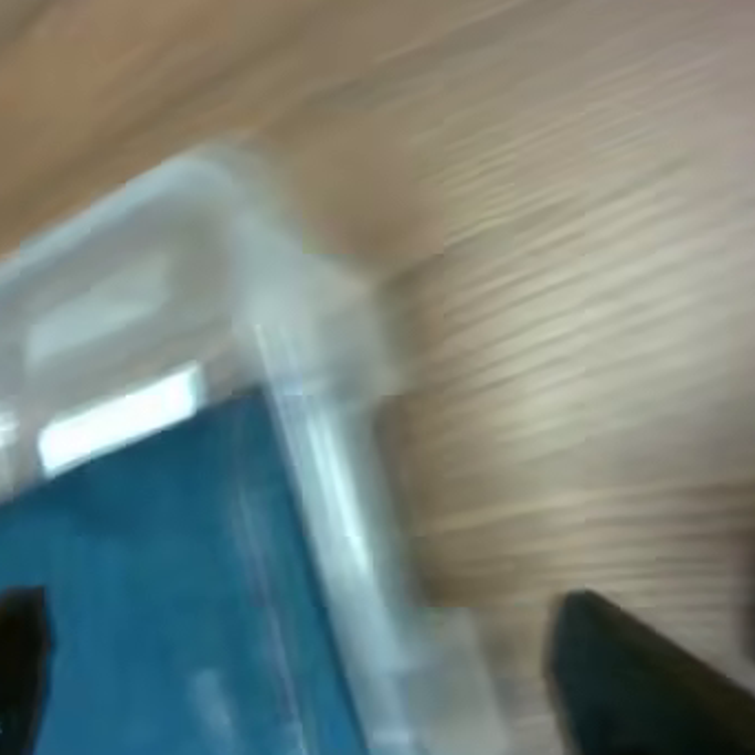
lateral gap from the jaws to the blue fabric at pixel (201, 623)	left: 5 cm
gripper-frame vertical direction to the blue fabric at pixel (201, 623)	down
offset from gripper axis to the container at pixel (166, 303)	left: 7 cm / down: 6 cm
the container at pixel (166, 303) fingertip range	30 cm
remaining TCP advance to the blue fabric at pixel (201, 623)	18 cm
